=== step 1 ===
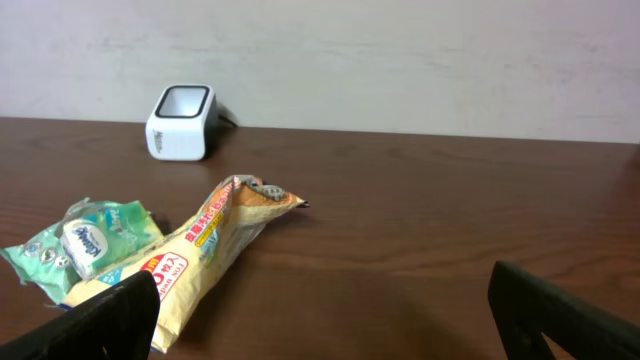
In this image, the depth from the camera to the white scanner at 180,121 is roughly nineteen inches.
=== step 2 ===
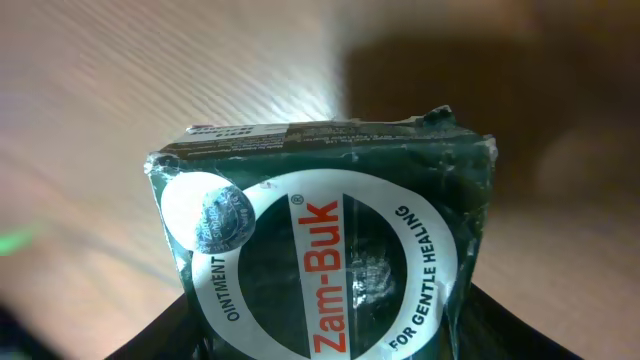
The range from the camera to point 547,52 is four inches.
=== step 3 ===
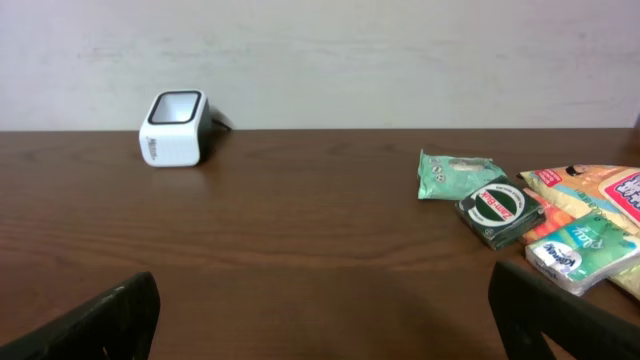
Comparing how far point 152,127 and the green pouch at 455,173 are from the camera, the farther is point 152,127.
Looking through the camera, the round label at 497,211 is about fourteen inches away.
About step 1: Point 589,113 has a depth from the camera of twenty-two inches.
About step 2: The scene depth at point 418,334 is three inches.
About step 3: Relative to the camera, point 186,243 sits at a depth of fourteen inches.
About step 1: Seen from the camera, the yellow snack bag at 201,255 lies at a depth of nine inches.
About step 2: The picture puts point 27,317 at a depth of thirteen inches.
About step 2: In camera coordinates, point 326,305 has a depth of three inches.
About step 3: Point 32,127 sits twenty-five inches from the camera.
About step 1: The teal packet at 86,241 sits eleven inches from the camera.
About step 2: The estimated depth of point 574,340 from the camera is five inches.
